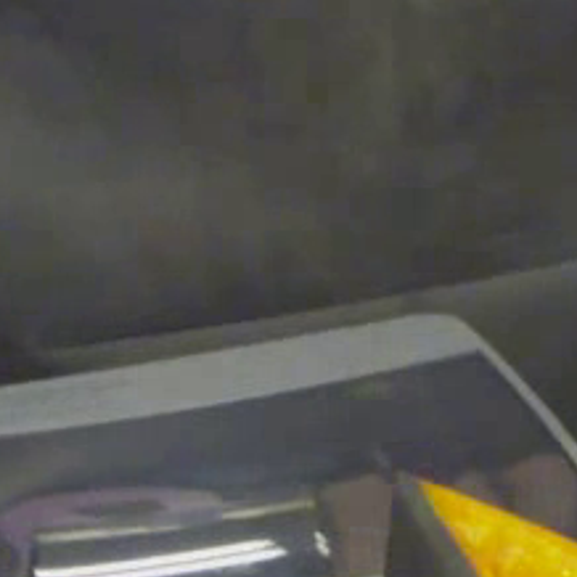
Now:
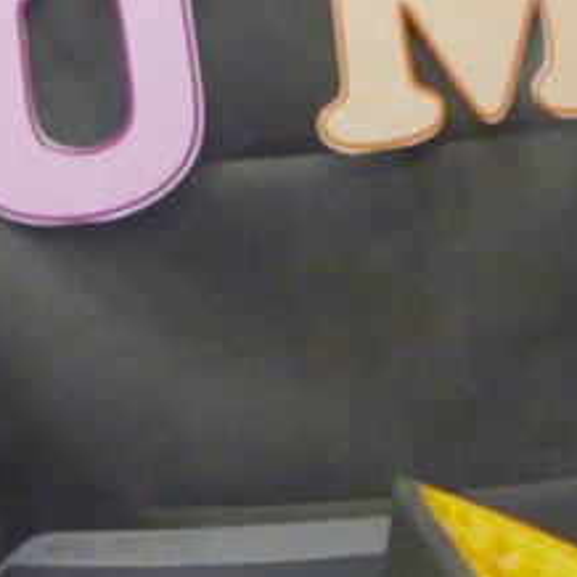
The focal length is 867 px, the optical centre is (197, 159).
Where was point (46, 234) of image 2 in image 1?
out of view
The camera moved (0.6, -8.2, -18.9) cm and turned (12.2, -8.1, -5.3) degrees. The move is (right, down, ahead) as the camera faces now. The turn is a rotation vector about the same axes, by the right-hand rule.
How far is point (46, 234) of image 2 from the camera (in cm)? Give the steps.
In image 1: out of view, so can't triangulate
Depth ≈ 72.4 cm
